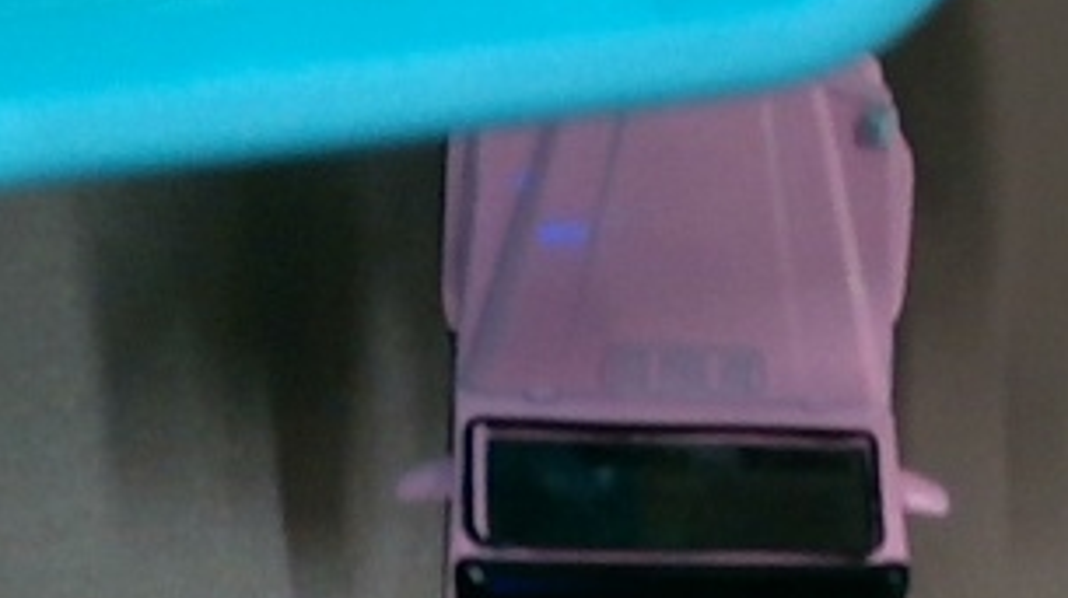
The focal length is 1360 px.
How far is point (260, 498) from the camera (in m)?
0.164
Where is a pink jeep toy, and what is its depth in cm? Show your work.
Pixel: (674, 487)
Endpoints: (451, 561), (906, 551)
Size in pixels = √((906 − 451)² + (561 − 551)²) = 455 px
Actual size ≈ 4.3 cm
Distance = focal length × actual size / size in pixels = 1360 × 4.3 / 455 = 12.9 cm
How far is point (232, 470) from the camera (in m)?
0.163
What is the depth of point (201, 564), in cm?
16.5
